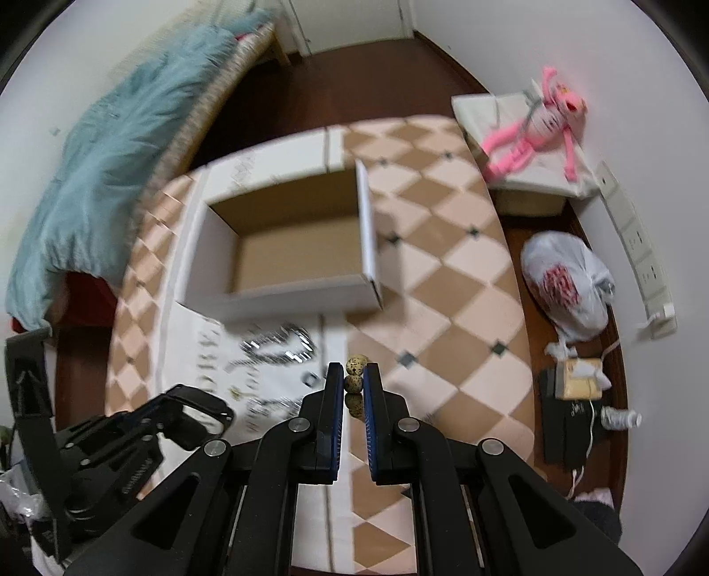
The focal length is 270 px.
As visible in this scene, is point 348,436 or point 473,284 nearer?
point 348,436

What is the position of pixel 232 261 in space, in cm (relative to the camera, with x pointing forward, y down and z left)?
(30.8, -4.9, 14.5)

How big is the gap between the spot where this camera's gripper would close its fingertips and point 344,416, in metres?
0.12

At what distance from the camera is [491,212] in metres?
0.26

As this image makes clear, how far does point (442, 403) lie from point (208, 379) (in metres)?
0.24

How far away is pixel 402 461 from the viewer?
6.6cm

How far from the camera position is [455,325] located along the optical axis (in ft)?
0.76

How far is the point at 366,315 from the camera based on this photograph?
0.25m

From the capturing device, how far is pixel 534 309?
0.61 m

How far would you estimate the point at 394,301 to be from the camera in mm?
251

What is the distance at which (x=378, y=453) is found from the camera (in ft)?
0.23

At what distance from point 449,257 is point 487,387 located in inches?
5.05

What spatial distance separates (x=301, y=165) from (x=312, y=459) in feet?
1.20

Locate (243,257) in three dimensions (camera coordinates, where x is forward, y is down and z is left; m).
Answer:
(0.306, -0.053, 0.129)

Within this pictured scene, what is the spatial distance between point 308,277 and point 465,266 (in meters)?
0.16

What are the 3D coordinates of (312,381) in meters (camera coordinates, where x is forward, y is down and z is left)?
(0.242, 0.073, 0.036)

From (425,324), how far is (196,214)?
36.7 centimetres

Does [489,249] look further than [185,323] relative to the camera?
No

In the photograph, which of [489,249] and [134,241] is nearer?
[489,249]

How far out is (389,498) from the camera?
192 millimetres

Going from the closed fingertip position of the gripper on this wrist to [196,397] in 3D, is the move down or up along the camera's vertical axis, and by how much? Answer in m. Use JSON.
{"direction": "down", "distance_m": 0.030}

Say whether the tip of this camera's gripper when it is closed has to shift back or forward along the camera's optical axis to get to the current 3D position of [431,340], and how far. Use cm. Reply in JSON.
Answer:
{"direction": "forward", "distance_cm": 10.3}

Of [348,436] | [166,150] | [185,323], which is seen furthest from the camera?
[166,150]

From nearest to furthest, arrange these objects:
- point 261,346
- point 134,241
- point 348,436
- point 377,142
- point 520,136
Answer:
point 348,436 < point 261,346 < point 377,142 < point 134,241 < point 520,136

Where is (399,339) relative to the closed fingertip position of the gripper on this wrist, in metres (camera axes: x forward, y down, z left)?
(0.109, -0.003, -0.041)

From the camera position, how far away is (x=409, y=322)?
0.793ft

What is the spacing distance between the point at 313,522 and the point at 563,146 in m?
0.95
